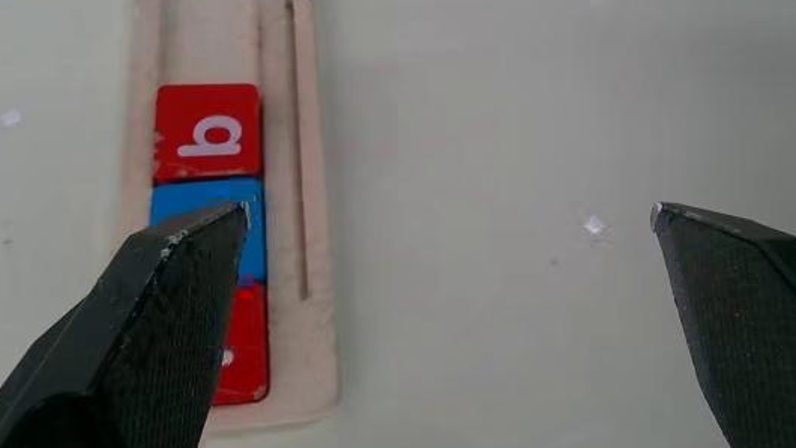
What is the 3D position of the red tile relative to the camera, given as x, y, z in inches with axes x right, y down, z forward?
(-2.2, -0.7, 6.9)
